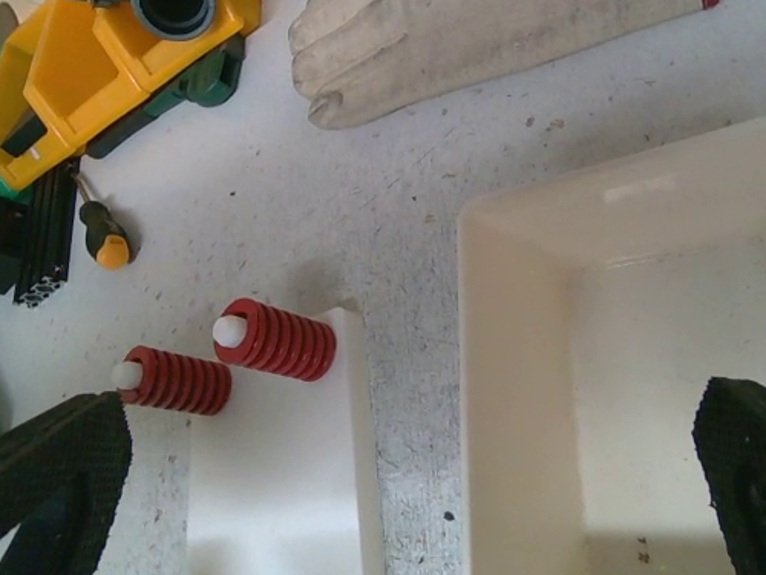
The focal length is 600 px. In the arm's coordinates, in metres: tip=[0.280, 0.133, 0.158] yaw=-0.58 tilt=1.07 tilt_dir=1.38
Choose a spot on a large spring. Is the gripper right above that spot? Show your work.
Large spring: at (258, 336)
Going straight down, the gripper lands at: (660, 468)
Offset right in the image ≈ -0.142 m
Offset up in the image ≈ 0.055 m
Image right, in the arm's axes = (cos(yaw), sin(yaw)) = (cos(-0.58), sin(-0.58)) = (0.836, -0.548)
Image up, in the arm's axes = (-sin(yaw), cos(yaw)) = (0.548, 0.836)
Move = offset right × image right + offset up × image up = -0.142 × (0.836, -0.548) + 0.055 × (0.548, 0.836) = (-0.089, 0.124) m
New position = tip + move = (0.280, 0.133) + (-0.089, 0.124) = (0.191, 0.257) m
Distance to move = √((-0.089)² + 0.124²) = 0.153 m
Lined up (within 0.02 m)? 0.153 ≥ 0.02, so no
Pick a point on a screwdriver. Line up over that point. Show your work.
Screwdriver: at (109, 244)
Going straight down, the gripper lands at: (660, 468)
Offset right in the image ≈ -0.370 m
Offset up in the image ≈ 0.172 m
Image right, in the arm's axes = (cos(yaw), sin(yaw)) = (cos(-0.58), sin(-0.58)) = (0.836, -0.548)
Image up, in the arm's axes = (-sin(yaw), cos(yaw)) = (0.548, 0.836)
Move = offset right × image right + offset up × image up = -0.370 × (0.836, -0.548) + 0.172 × (0.548, 0.836) = (-0.215, 0.347) m
New position = tip + move = (0.280, 0.133) + (-0.215, 0.347) = (0.065, 0.480) m
Distance to move = √((-0.215)² + 0.347²) = 0.408 m
Lined up before the move (within 0.02 m)? 0.408 ≥ 0.02, so no
